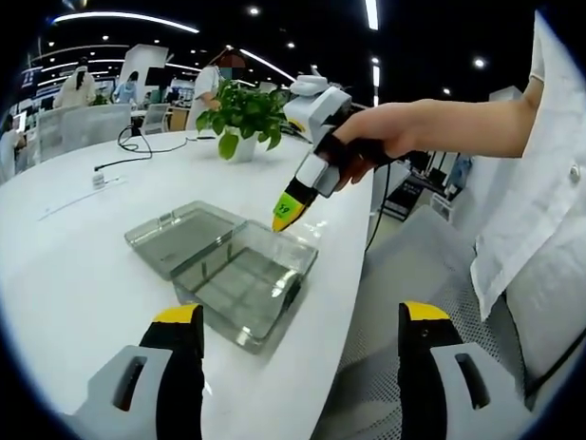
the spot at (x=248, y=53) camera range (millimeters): 3737
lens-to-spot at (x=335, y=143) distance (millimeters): 196
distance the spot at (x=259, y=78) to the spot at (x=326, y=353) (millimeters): 6257
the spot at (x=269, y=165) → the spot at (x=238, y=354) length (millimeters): 701
